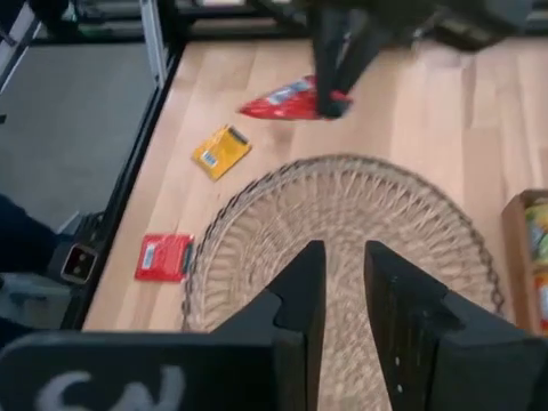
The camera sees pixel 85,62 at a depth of 204 cm.
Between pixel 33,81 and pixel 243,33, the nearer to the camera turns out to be pixel 243,33.
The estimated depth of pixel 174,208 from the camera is 55 cm.
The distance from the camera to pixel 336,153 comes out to 52 cm.
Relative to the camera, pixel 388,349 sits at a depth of 8 cm.
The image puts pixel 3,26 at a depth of 221 cm.
